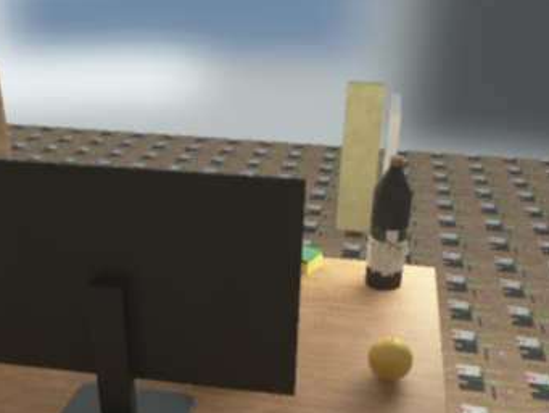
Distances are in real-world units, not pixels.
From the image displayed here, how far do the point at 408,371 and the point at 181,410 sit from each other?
1.392 ft

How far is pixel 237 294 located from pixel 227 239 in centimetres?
9.0

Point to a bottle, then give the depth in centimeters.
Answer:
[388, 228], 153.7 centimeters

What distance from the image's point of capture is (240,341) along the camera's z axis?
1036 mm

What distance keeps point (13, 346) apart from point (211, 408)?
1.163ft

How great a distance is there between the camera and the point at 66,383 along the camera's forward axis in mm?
1229

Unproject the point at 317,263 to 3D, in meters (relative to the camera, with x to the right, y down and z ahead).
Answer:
(0.108, 0.142, 1.692)

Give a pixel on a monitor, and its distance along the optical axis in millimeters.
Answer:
(118, 284), 1010 millimeters

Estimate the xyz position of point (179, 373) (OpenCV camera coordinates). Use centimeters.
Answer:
(-15.3, 26.9, 107.5)

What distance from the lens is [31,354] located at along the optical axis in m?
1.101

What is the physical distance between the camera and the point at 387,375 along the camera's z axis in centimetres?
123.7

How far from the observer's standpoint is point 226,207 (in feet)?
3.141

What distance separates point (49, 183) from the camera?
98.0 cm

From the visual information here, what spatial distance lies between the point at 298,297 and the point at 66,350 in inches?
15.80

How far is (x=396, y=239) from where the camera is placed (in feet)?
5.078

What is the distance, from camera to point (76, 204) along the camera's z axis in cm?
98.7
